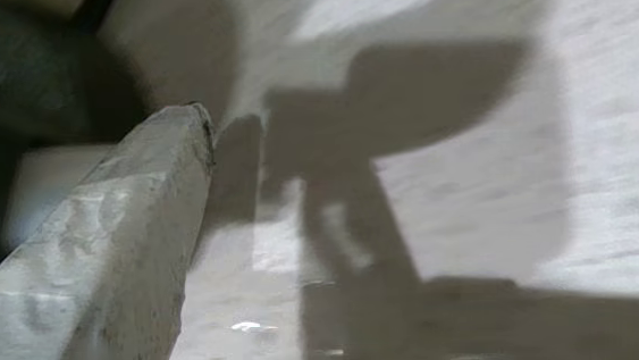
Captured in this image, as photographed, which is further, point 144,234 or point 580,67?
point 580,67

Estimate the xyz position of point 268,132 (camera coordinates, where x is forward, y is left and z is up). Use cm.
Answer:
(18.3, 1.2, 1.2)

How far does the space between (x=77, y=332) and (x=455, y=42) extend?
0.12 metres

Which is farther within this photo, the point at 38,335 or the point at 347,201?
the point at 347,201

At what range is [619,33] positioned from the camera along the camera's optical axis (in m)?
0.15

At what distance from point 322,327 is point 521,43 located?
78 mm

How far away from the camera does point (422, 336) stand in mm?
153

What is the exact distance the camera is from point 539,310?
14.5cm

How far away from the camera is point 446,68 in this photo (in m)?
0.17

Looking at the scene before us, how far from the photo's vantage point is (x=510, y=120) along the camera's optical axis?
159mm

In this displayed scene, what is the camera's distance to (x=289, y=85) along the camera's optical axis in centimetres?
18.5

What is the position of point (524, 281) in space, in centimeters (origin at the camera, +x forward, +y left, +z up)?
(14.8, -4.3, -2.1)

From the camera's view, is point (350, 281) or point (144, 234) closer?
point (144, 234)

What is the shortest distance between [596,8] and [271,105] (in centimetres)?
8.1

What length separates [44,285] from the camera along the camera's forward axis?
3.44 inches

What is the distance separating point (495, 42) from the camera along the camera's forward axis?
0.545ft

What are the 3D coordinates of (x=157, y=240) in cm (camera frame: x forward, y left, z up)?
(10.2, 2.1, -0.8)

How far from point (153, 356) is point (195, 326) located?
0.247ft

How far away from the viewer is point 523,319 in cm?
14.6

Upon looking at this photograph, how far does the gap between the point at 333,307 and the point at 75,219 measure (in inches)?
3.03

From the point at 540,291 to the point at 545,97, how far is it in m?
0.04
